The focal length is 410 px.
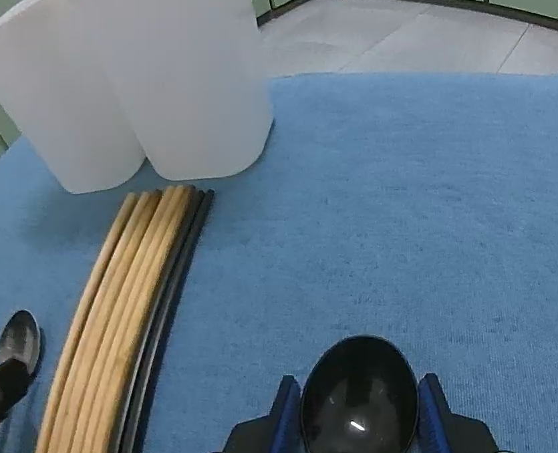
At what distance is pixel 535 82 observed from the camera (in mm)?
228

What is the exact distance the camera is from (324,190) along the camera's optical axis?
19.0 cm

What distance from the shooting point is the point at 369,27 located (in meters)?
1.62

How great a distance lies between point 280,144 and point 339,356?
13.7cm

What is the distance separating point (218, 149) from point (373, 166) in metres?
0.07

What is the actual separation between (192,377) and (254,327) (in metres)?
0.03

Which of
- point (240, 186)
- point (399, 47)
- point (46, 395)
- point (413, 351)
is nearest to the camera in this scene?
point (413, 351)

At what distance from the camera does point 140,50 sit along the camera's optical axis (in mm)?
150

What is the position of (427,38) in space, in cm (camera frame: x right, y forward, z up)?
(55.3, 145.1, 77.5)

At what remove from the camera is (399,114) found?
8.67 inches

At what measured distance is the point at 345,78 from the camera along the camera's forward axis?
0.26m

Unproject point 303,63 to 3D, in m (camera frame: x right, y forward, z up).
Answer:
(0.071, 1.455, 0.611)

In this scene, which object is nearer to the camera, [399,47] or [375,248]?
[375,248]

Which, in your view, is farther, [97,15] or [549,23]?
[549,23]

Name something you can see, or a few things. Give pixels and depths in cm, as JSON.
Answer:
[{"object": "cloth", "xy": [492, 260], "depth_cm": 14.3}, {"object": "chopsticks", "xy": [118, 307], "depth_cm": 16.6}, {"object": "black plastic spoon", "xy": [359, 414], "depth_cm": 9.8}, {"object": "metal spoon", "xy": [19, 344], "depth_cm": 16.1}, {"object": "holder", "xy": [138, 53], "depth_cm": 15.2}]

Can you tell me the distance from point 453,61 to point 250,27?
136.4 cm

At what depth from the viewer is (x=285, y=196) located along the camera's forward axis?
0.634 ft

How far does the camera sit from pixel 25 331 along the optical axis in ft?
0.54
